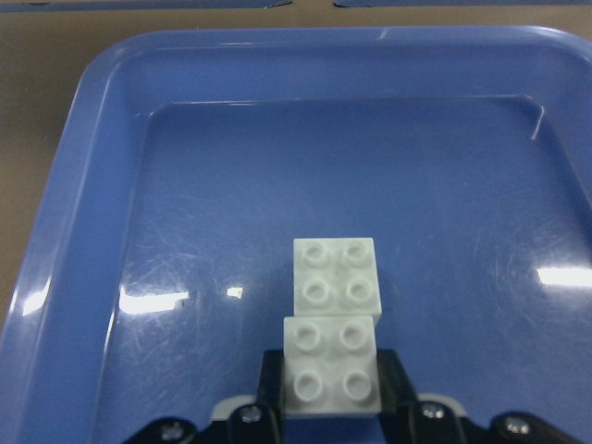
[request] Depth estimate for pixel column 125, row 18, please.
[reply] 11.1 in
[request] Where along the depth axis is pixel column 77, row 109, counting from the camera?
[reply] 7.6 in
[request] which one is more distant pixel column 301, row 197 or pixel column 190, row 314
[reply] Pixel column 301, row 197
[request] what depth is pixel column 429, row 258 at
[reply] 7.4 in
